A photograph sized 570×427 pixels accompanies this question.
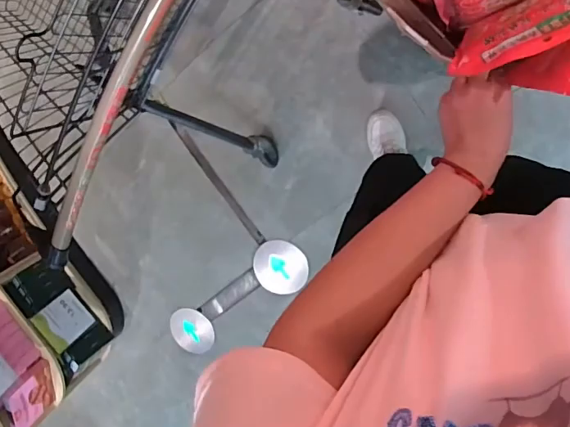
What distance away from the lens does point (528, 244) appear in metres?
0.34

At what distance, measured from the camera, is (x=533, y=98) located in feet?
3.85

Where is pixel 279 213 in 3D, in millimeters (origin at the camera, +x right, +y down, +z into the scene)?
(-17, -2, 1522)

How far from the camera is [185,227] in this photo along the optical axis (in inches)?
65.01

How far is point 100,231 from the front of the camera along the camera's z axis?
1.76m

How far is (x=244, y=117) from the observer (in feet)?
4.71

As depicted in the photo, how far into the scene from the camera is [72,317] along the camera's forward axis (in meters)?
1.58

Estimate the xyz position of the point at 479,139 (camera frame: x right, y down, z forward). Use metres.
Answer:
(0.170, -0.070, 0.426)

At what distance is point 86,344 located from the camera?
5.185 feet

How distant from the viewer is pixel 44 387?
4.744 feet

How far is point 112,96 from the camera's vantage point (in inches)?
21.63
